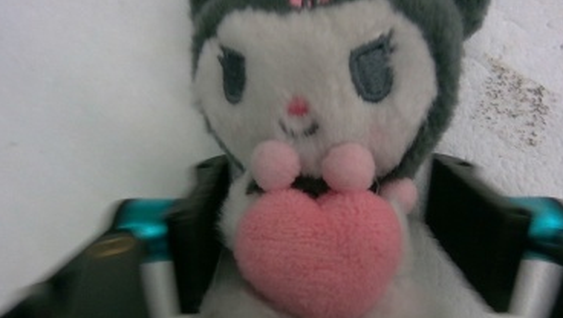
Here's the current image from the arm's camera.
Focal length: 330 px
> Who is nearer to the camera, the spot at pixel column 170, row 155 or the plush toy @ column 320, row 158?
the plush toy @ column 320, row 158
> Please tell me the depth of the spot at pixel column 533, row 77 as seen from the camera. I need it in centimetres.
10.8 cm
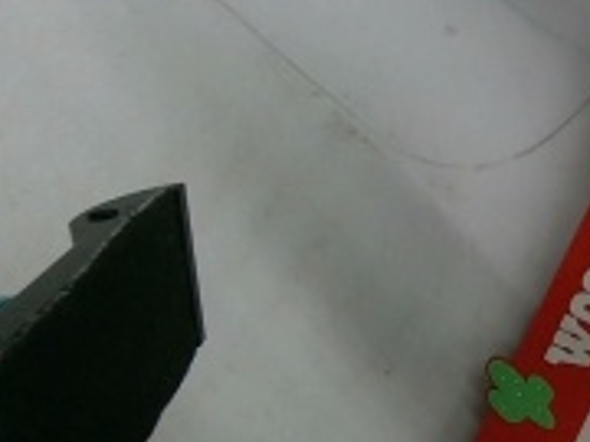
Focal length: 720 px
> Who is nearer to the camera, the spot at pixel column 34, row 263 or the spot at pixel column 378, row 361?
the spot at pixel column 378, row 361
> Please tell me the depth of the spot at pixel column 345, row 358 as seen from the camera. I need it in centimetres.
13.5 cm
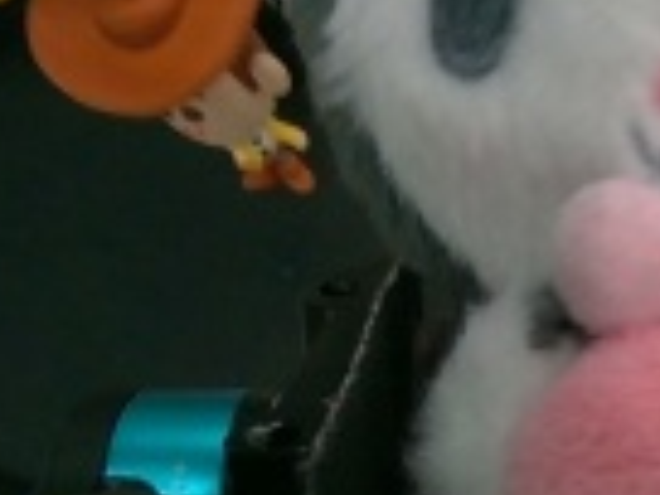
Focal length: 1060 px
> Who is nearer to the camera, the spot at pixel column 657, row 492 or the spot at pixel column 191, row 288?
the spot at pixel column 657, row 492
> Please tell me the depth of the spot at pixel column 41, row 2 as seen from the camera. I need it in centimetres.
19.3 cm
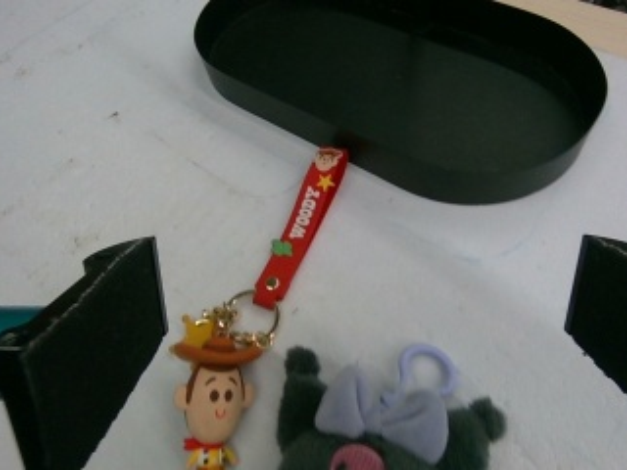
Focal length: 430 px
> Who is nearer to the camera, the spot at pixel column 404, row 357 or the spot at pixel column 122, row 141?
the spot at pixel column 404, row 357
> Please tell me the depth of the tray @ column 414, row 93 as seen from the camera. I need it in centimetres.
29.8 cm
